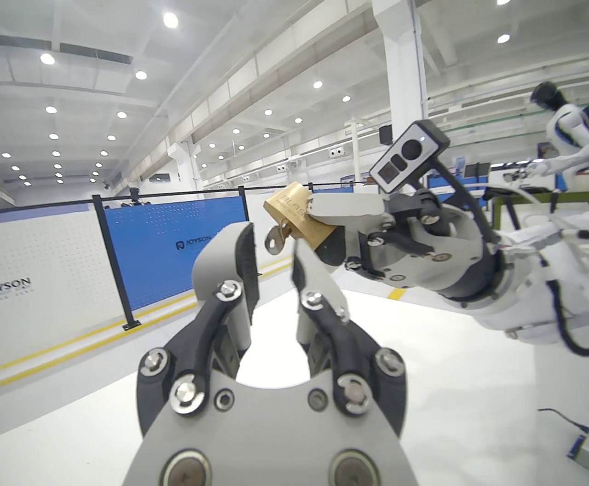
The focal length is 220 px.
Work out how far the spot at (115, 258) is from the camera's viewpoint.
1.777 meters

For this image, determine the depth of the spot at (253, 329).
0.557 meters

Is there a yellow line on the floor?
Yes, there is.

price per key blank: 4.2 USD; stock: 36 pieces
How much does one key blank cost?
4.2 USD

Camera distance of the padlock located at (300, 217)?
0.141 meters

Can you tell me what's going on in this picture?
A robot gripper reaches forward in a bright industrial hall while another robot arm holds a brass-coloured padlock with a key in it.

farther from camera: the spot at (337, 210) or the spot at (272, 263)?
The spot at (272, 263)

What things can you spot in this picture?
I can see robot grippers, a brass padlock with a key, barrier panels, ceiling lights and a white pillar.

